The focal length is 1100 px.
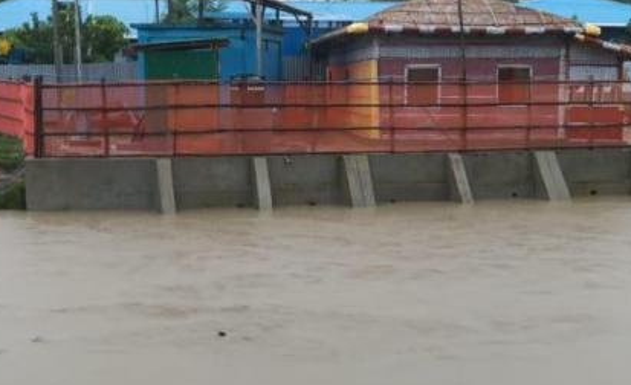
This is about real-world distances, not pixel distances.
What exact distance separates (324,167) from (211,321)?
9067 mm

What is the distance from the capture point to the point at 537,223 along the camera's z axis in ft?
53.3

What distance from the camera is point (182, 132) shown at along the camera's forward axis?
18.2 m

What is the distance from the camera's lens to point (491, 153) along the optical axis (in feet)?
63.1

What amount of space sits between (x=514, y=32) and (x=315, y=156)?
7.53 meters

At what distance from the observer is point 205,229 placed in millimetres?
15599

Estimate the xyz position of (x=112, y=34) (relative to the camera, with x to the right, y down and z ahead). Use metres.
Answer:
(-6.09, -4.74, 32.71)

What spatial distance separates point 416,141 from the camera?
1941 cm

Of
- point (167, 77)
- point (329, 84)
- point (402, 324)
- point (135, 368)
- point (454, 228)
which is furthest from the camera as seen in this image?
point (167, 77)

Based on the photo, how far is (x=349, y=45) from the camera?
26209 millimetres

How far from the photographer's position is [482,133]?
19660mm

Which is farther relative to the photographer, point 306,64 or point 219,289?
point 306,64

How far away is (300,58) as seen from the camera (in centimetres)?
3016

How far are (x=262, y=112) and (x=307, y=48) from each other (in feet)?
37.9

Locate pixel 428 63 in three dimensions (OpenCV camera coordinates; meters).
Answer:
(2.52, -2.88, 24.45)

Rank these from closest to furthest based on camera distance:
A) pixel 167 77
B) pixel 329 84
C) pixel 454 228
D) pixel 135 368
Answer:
1. pixel 135 368
2. pixel 454 228
3. pixel 329 84
4. pixel 167 77

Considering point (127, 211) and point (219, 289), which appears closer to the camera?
point (219, 289)

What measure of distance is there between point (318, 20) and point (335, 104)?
1578cm

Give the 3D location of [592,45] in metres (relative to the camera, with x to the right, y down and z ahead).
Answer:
(6.52, -3.48, 25.86)

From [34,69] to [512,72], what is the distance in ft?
46.5

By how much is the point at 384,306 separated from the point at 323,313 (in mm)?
648

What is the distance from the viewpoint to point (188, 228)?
15744mm

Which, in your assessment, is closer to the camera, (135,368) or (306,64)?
(135,368)
